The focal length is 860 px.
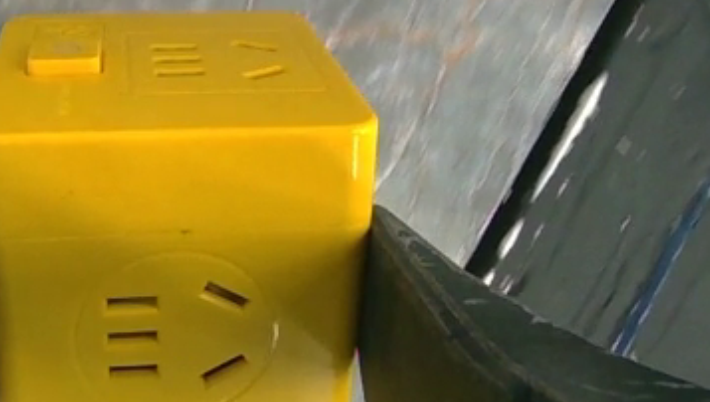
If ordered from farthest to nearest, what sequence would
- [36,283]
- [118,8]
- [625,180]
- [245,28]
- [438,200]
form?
[625,180]
[438,200]
[118,8]
[245,28]
[36,283]

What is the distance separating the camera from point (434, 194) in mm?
271

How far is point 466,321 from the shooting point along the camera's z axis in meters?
0.10

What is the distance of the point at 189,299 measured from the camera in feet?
0.42

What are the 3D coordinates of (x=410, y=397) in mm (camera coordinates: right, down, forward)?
(6, 25, 118)

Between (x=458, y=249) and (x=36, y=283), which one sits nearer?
(x=36, y=283)

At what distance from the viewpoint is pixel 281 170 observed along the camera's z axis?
0.12 m

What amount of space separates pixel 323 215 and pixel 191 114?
24mm

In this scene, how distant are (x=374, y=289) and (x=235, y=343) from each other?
23 mm

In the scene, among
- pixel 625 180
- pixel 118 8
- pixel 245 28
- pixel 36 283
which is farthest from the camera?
pixel 625 180

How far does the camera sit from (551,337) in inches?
3.81

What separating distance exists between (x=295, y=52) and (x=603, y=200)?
182 millimetres

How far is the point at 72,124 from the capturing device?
11.5cm

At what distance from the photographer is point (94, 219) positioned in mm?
119

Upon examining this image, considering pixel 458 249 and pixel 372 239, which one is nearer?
pixel 372 239

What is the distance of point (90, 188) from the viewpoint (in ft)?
0.38

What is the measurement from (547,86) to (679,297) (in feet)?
0.30

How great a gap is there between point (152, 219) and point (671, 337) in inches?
9.73

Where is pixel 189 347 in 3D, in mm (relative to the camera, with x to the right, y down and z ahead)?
(-26, 22, 132)

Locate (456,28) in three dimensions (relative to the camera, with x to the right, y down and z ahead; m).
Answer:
(0.029, -0.052, 0.267)

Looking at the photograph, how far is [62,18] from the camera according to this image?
154 millimetres

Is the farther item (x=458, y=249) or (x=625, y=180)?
(x=625, y=180)

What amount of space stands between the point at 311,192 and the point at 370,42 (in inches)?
5.27
